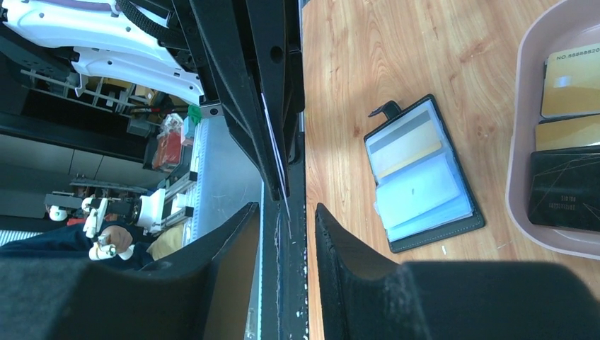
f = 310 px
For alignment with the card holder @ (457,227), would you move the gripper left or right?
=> Right.
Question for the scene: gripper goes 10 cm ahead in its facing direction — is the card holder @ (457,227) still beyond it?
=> No.
